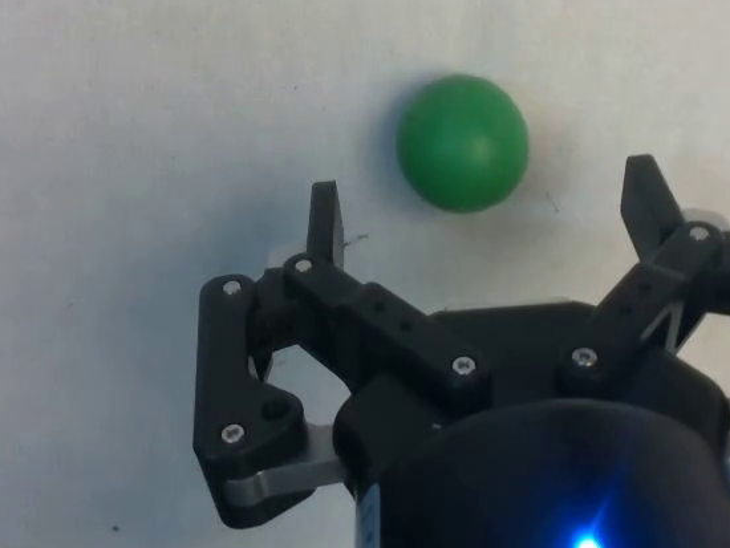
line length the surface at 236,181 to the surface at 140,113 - 4.1 centimeters
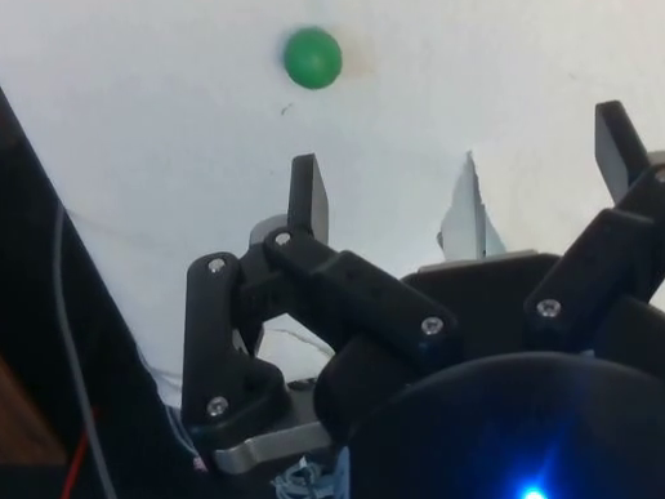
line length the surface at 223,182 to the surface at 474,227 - 23.1 centimeters
